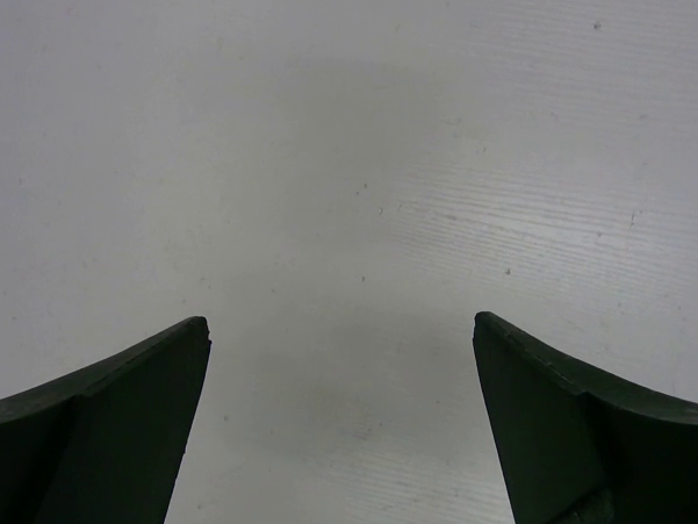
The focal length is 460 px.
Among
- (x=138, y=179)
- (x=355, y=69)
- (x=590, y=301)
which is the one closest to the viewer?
(x=590, y=301)

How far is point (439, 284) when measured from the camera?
0.28 meters

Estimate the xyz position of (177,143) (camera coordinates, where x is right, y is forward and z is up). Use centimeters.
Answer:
(-11.9, 31.9, 8.2)

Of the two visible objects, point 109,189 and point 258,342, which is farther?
point 109,189

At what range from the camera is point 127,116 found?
0.33 metres

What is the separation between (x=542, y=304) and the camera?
26.5 cm

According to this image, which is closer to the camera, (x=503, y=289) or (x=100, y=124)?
(x=503, y=289)

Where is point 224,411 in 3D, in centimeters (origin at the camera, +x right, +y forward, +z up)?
(-8.2, 30.5, -10.0)

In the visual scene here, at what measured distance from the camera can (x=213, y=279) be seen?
12.20 inches

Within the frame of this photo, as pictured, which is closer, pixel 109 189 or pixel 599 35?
pixel 599 35

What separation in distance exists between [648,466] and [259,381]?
0.869ft

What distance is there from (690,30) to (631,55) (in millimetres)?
32

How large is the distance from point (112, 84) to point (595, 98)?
32.4 cm

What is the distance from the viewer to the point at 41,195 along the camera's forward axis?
0.34 meters

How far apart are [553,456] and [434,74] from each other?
0.816 ft

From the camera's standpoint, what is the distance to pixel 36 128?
1.130 feet

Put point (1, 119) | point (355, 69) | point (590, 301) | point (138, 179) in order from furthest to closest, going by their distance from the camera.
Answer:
point (1, 119), point (138, 179), point (355, 69), point (590, 301)

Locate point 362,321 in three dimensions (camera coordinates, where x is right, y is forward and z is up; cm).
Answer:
(0.9, 28.7, -3.7)

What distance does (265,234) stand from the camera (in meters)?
0.30

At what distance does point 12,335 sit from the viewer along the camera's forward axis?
343 mm

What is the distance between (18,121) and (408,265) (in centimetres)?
31.4

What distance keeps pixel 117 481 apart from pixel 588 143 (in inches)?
10.89

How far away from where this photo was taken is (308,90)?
0.30 m
